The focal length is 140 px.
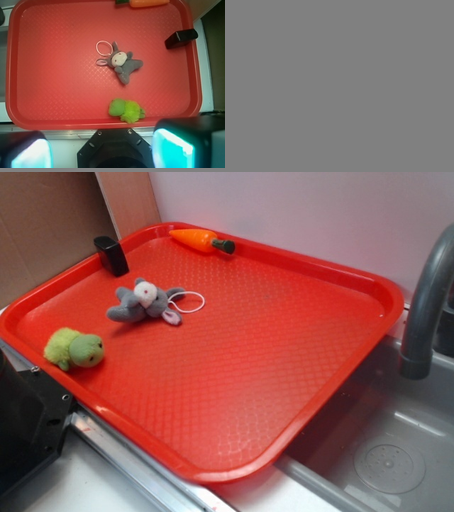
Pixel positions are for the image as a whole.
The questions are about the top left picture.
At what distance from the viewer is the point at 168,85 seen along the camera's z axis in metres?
0.310

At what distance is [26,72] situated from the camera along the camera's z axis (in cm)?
28.9

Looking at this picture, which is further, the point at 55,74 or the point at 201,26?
the point at 201,26

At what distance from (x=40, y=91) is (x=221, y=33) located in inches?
16.09

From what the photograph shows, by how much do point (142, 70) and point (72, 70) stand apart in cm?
15.3

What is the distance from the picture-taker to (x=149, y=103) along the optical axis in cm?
30.1

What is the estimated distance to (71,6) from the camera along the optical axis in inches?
12.47

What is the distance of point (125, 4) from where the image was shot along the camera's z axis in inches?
12.92

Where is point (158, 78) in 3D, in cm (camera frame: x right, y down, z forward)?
(10.1, -1.2, 31.0)

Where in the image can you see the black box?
[180, 38]

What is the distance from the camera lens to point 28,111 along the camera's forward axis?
0.278 meters

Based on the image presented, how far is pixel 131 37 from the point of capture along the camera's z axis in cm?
31.8

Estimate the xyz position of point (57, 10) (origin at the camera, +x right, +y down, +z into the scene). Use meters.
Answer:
(-0.126, -0.172, 0.313)

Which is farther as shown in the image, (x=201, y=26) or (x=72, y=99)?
(x=201, y=26)

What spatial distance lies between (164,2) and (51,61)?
11.55 inches

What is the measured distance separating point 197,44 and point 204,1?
9.6cm

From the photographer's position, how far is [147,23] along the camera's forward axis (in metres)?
0.326

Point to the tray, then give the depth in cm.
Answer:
(60, 71), 29.5 cm
